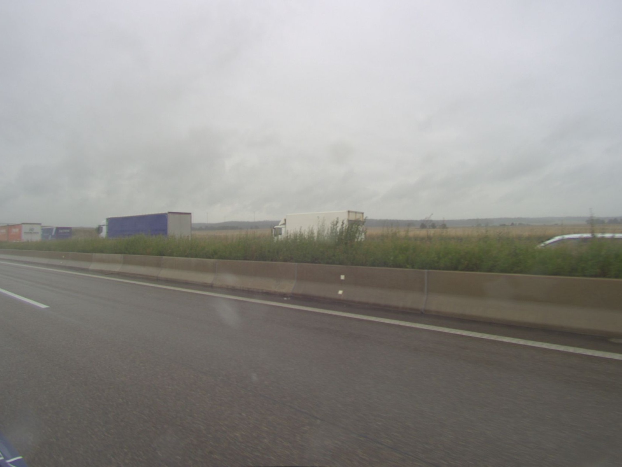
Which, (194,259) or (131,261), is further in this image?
(131,261)

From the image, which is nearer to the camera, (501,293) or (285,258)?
(501,293)

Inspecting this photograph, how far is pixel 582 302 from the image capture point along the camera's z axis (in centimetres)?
629

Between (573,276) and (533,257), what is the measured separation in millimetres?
697

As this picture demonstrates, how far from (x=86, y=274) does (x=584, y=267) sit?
18732 millimetres

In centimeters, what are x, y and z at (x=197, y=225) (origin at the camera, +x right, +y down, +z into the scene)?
(-1069, -78, 3605)

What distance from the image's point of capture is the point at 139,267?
51.7 ft

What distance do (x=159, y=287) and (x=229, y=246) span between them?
8.44 ft

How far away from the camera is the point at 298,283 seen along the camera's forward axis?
10.0m

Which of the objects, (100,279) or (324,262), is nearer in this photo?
(324,262)

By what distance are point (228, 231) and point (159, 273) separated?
3.69 metres

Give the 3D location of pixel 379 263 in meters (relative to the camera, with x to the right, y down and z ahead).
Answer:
(1.52, 0.66, 8.81)

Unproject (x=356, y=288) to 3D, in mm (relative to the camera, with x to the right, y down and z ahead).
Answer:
(1029, 1205, 8879)

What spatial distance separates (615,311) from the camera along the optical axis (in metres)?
6.04

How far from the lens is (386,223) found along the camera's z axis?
985 centimetres

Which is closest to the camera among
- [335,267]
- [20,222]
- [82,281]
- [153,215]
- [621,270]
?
[621,270]

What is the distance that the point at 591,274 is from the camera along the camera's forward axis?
6.46 metres

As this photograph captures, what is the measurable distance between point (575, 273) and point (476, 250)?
5.36 feet

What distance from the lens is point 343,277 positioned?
9141mm

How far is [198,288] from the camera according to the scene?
41.3 feet

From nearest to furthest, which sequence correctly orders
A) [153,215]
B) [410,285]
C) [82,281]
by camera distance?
[410,285], [82,281], [153,215]

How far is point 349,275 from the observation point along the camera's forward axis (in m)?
9.05

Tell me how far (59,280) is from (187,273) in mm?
6153
